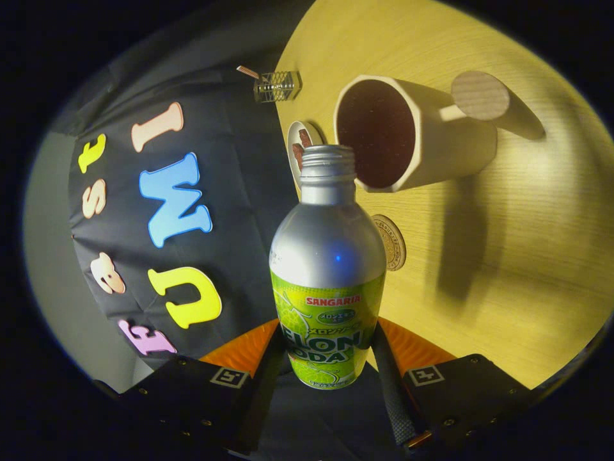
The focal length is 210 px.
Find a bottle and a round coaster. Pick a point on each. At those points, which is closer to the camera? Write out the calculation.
Bottle: at (328, 282), depth ≈ 8.6 cm
Round coaster: at (392, 242), depth ≈ 29.8 cm
Depths: 8.6 < 29.8
Closer: bottle
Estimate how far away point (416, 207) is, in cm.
23.7
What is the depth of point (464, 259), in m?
0.192
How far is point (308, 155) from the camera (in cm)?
8.6
